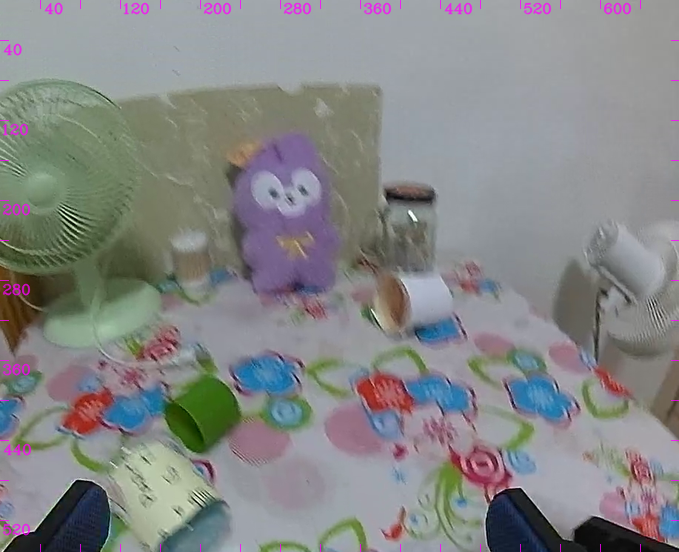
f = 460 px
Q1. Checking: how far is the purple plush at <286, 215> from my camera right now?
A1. 600 millimetres

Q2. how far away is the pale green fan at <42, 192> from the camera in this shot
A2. 378 millimetres

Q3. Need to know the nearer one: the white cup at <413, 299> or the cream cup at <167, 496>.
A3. The cream cup

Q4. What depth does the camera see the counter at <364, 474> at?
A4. 335 millimetres

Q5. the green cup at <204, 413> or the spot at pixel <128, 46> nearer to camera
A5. The green cup at <204, 413>

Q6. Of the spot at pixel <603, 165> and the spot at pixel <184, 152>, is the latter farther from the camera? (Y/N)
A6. N

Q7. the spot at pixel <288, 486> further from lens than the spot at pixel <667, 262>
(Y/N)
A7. N

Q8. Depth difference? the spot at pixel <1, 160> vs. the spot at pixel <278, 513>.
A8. 58 millimetres

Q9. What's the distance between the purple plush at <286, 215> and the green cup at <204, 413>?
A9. 325 millimetres

